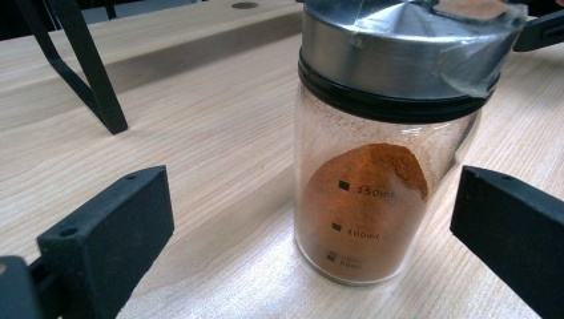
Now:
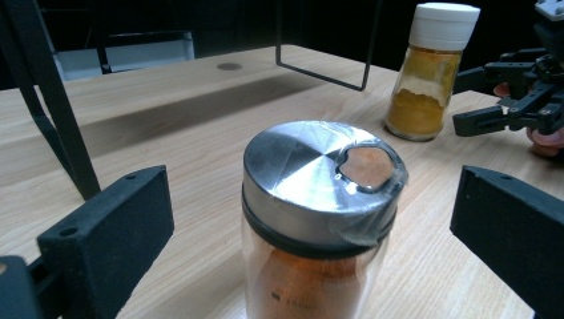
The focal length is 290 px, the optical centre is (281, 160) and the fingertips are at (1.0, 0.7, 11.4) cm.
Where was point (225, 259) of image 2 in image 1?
[264, 183]
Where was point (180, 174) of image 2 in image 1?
[206, 106]
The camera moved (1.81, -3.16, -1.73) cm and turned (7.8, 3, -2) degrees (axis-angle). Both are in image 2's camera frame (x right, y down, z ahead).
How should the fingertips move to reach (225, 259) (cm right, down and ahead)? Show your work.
Match in image 1: (264, 183)
Lens distortion: small
Without the rotation = (264, 183) rotated by (-7.8, -3, 2) degrees = (247, 223)
Parallax in y = 223 - 259 = -36 px
Pixels from centre = 223 - 160 = 63 px
Depth = (focal length * move down - pixels from centre * move ahead) / parallax = (290 * (-3.16) - 63 * (-1.73)) / (-36) = (-916.4 - (-108.99)) / (-36) = -807.41 / (-36) = 22.4 cm
Right of the camera: about -4.4 cm
Down from the camera: about 7.8 cm
From the fingertips = (right, down, depth) - fingertips = (-4.4, 7.8, 22.4) - (1.0, 0.7, 11.4) = (-5.4, 7.1, 11.0) cm
Would the fingertips close on that exact spot? no
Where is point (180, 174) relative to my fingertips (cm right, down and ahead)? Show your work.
Match in image 1: (206, 106)
Lens distortion: small
Without the rotation = (206, 106) rotated by (-7.8, -3, 2) degrees = (192, 143)
Parallax in y = 143 - 174 = -31 px
Pixels from centre = 143 - 160 = -17 px
Depth = (focal length * move down - pixels from centre * move ahead) / parallax = (290 * (-3.16) - (-17) * (-1.73)) / (-31) = (-916.4 - 29.41) / (-31) = -945.81 / (-31) = 30.5 cm
Right of the camera = (x - centre x) * depth / focal length = (180 - 281) * 30.5 / 290 = -10.6 cm
Down from the camera = (y - centre y) * depth / focal length = (174 - 160) * 30.5 / 290 = 1.5 cm
From the fingertips = (right, down, depth) - fingertips = (-10.6, 1.5, 30.5) - (1.0, 0.7, 11.4) = (-11.6, 0.8, 19.1) cm
Would the fingertips close on that exact spot? no
